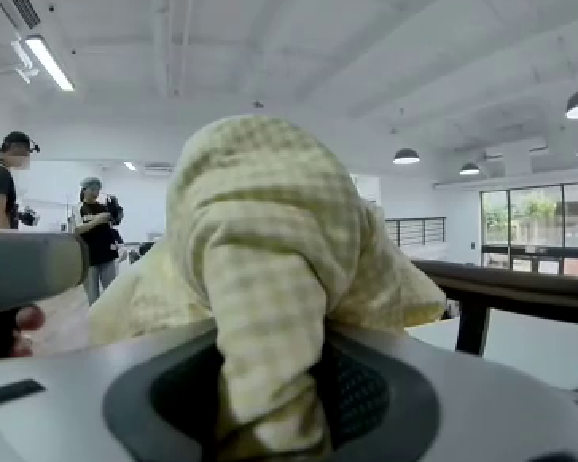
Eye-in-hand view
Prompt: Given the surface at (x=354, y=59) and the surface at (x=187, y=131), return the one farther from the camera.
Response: The surface at (x=187, y=131) sits farther back.

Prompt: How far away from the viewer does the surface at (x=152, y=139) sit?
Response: Approximately 3.50 metres.

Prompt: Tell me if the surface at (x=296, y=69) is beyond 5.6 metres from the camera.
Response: no

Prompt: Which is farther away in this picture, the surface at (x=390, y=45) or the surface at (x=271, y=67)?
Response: The surface at (x=271, y=67) is farther.

